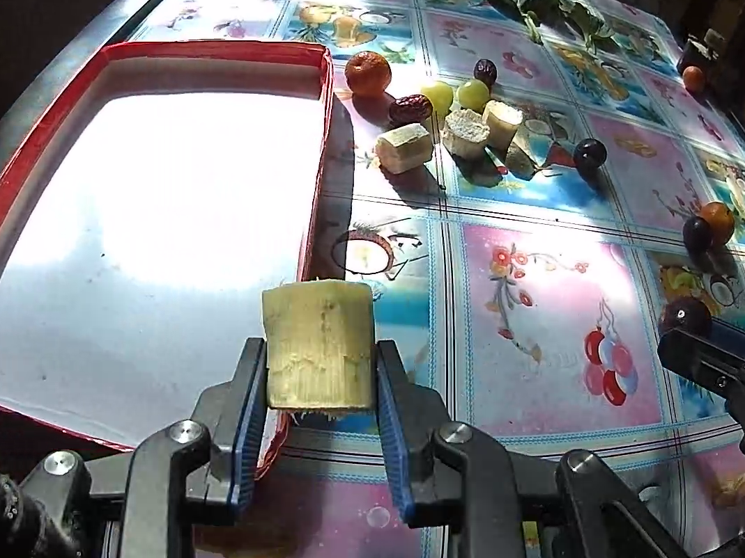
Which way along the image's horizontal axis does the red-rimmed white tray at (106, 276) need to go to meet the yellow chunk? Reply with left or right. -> right
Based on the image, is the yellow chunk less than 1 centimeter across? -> Nope.
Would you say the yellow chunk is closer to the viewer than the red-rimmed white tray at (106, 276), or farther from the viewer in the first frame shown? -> closer
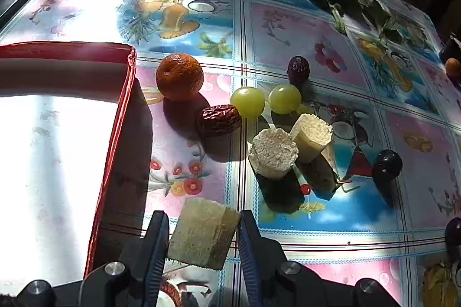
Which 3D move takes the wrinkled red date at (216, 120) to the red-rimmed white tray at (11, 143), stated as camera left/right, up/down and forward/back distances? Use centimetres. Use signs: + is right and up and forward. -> -15.7, -1.5, -1.2
